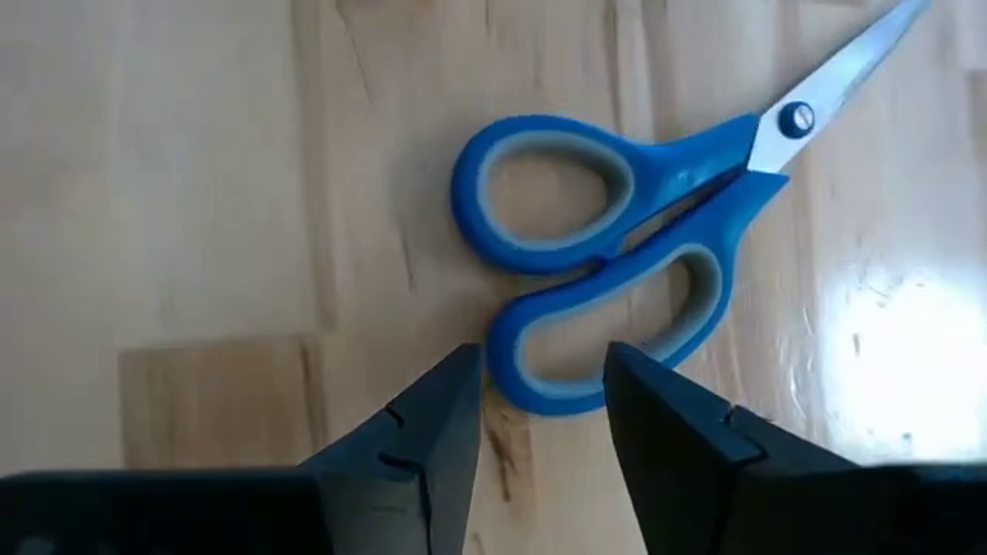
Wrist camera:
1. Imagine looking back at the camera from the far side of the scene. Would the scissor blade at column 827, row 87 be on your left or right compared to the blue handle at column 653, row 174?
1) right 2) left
2) left
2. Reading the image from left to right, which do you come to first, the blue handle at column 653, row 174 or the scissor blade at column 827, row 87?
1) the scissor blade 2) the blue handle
2) the blue handle
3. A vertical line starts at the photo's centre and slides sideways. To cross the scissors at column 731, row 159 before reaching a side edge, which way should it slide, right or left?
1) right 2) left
1) right
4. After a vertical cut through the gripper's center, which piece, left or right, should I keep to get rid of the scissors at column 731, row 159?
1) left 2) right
1) left
